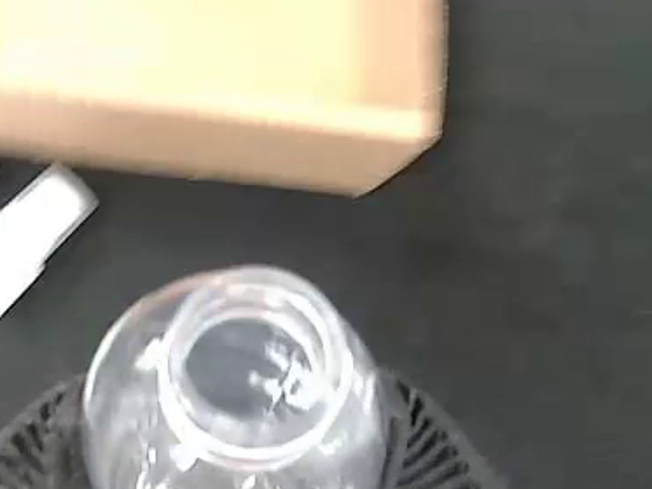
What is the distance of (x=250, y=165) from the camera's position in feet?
0.775

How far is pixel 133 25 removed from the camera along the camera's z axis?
0.806 ft

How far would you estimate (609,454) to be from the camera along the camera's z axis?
0.262 metres

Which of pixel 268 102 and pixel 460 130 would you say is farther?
pixel 460 130

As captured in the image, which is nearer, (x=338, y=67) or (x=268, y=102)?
(x=268, y=102)

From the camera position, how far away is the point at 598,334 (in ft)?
0.882

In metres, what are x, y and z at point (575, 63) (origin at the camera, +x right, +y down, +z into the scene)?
(0.084, -0.061, 0.285)

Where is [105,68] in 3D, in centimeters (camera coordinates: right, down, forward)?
(-6.7, -5.4, 24.0)

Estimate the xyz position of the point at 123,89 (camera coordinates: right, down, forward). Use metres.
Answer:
(-0.050, -0.038, 0.194)

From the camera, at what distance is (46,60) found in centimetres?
23.6

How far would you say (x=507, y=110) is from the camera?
27.5cm

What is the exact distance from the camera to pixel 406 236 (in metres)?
0.258

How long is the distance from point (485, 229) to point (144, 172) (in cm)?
11.1

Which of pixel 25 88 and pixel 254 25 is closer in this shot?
pixel 25 88

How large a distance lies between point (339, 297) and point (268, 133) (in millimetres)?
63

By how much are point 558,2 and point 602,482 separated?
0.161 metres

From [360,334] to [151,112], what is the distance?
9.6cm

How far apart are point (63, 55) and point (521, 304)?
6.46 inches

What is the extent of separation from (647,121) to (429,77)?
0.113 metres

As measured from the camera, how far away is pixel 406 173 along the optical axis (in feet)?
0.860

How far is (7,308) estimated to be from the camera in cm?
22.3
